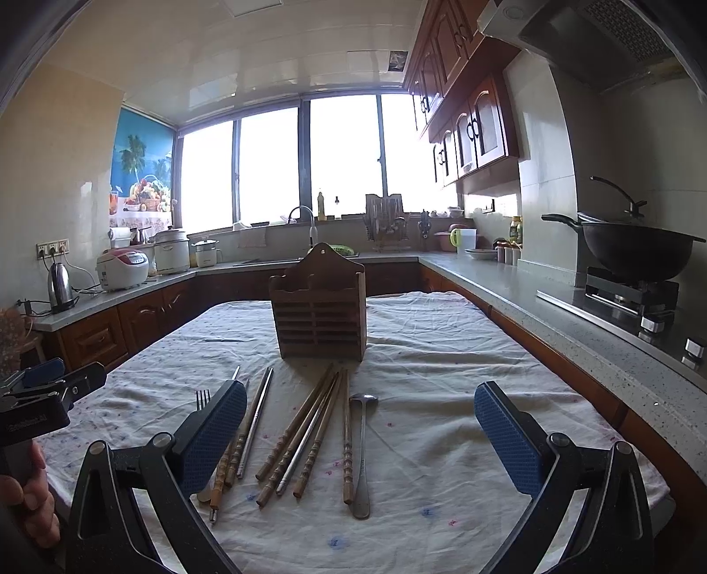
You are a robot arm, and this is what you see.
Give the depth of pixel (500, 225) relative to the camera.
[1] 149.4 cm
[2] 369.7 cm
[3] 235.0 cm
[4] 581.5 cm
1
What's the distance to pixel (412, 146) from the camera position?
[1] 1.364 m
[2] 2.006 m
2
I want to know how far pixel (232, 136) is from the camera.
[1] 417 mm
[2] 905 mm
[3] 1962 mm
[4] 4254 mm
3
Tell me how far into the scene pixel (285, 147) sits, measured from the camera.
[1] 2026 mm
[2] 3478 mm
1
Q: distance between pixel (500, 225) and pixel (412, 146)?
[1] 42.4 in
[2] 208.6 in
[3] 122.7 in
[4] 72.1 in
1
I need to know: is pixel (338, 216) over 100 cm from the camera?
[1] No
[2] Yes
2
